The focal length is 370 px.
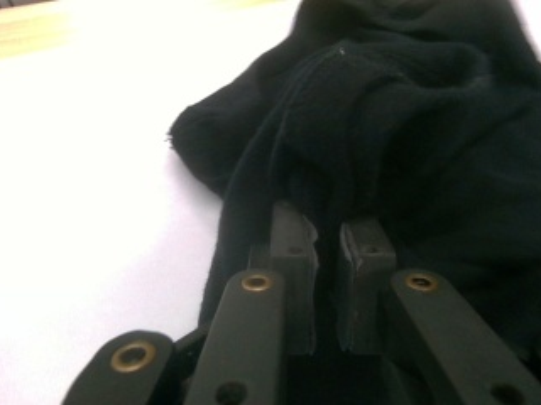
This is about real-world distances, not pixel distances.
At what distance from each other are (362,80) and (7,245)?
0.15 meters

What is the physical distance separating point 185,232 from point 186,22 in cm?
16.9

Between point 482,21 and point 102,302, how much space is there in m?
0.24

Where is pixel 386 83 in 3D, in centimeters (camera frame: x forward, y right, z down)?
(10.0, 3.2, -3.3)

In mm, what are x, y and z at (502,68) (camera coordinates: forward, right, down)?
(209, 136, -79)

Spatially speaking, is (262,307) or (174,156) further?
(174,156)

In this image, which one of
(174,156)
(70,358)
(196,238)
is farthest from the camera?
(174,156)

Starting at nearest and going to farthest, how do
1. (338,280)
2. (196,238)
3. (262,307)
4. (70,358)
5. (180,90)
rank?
(262,307) → (338,280) → (70,358) → (196,238) → (180,90)

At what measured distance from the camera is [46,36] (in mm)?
270

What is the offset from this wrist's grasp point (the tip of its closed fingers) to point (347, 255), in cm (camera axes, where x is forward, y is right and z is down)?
(-3.1, 0.4, 0.5)

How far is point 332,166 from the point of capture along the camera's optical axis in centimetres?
9.4

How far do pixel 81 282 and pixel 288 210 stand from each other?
0.322ft

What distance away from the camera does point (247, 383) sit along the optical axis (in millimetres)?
49

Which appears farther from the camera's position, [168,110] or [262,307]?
[168,110]

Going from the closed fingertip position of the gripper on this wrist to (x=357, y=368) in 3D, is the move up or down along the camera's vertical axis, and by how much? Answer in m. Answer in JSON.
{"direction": "down", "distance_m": 0.035}

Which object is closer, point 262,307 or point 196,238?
point 262,307

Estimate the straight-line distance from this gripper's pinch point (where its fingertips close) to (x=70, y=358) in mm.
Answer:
98

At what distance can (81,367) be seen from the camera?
0.13m

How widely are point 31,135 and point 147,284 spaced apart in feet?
0.34

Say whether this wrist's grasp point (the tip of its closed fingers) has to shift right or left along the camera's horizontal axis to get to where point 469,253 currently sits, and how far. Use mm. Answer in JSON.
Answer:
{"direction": "right", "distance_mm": 53}

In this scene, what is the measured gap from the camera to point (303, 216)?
0.10 m

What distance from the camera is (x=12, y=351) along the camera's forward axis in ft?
0.43

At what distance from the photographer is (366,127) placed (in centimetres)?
9.4

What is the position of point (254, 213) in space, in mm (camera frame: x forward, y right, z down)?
(104, -4, 3)

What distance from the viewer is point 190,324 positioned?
0.460 ft

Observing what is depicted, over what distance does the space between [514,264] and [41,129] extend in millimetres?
216

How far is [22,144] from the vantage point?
184mm
